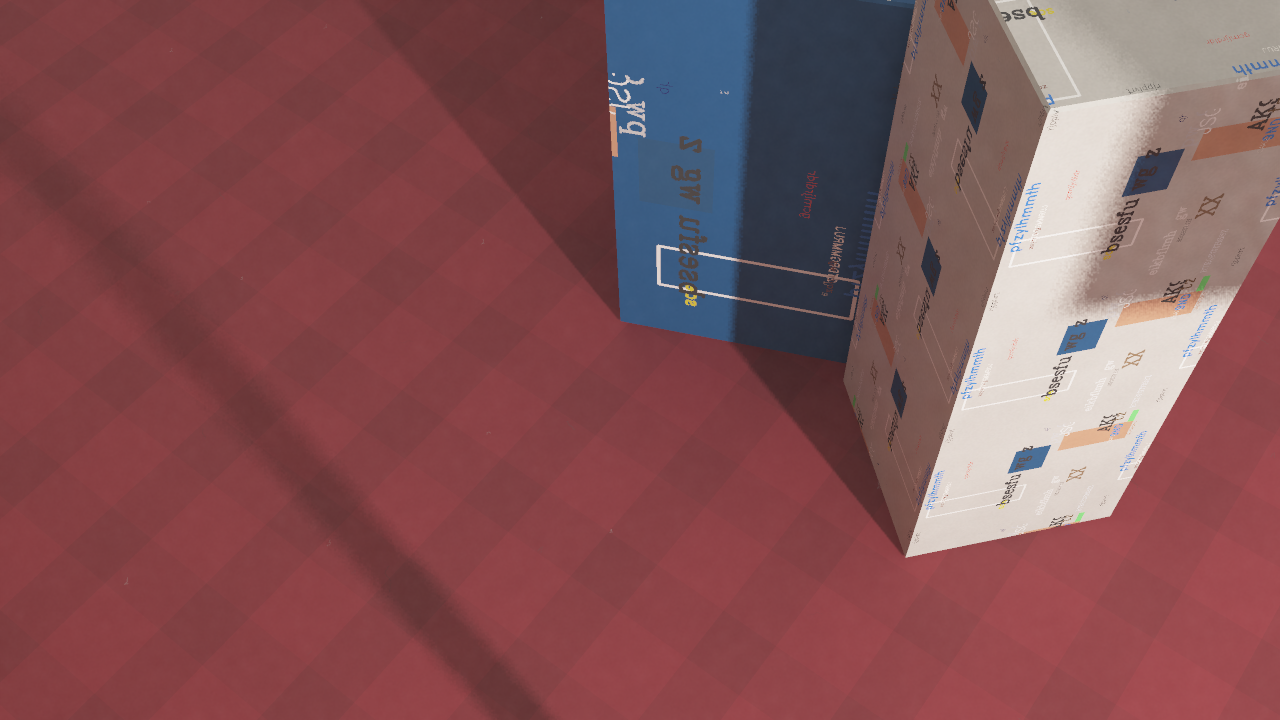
Q: how about pixel (663, 149), is it farther than 0.7 m from the camera
A: No
Q: I'd like the distance from the camera to pixel (757, 229). Report lengths in m. Round it. Reply in plain English.
A: The estimated depth of pixel (757, 229) from the camera is 0.44 m.
Q: Determine whether pixel (703, 13) is located at a distance greater than 0.3 m from the camera.
A: Yes
Q: So how far away from us is pixel (1083, 400) in this picture, in m? Round it. Reply in plain English.
A: From the look of it, pixel (1083, 400) is 0.38 m from the camera.
Q: I'd like to know the distance between pixel (1083, 400) and pixel (663, 149). Report lengths in m. Round it. Reply in plain English.
A: Pixel (1083, 400) and pixel (663, 149) sit about 0.14 m from each other.
Q: Work out how far pixel (1262, 8) is from the camera's viewpoint. Report lengths in m. Round it. Reply in plain English.
A: The photo places pixel (1262, 8) at a depth of 0.29 m.
Q: Which is further off, pixel (1254, 487) or pixel (1088, 241)? Reply in plain English.
A: Ranking pixel (1254, 487) and pixel (1088, 241) by depth, the farther comes out as pixel (1254, 487).
